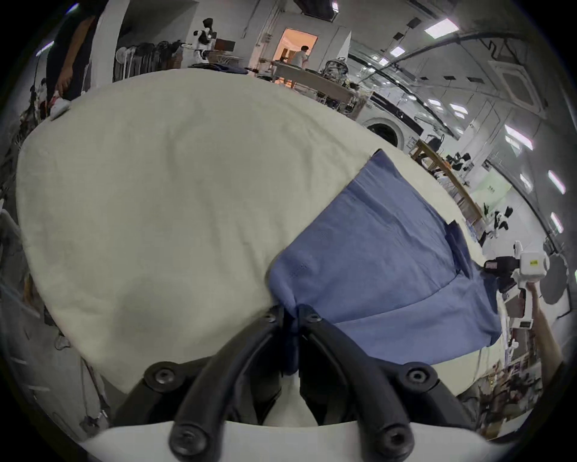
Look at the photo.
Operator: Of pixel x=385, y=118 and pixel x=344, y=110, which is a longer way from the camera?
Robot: pixel x=344, y=110
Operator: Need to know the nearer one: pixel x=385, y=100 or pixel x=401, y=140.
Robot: pixel x=385, y=100
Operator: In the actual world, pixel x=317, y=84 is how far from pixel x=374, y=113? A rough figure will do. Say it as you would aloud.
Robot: five hundred fifty millimetres
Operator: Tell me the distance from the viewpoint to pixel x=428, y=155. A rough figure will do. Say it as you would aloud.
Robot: one thousand one hundred ninety-six millimetres
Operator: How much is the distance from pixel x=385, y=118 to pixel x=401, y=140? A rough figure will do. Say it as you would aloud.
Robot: two hundred sixty millimetres
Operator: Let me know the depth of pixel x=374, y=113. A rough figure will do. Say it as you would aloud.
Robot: one thousand one hundred ten millimetres
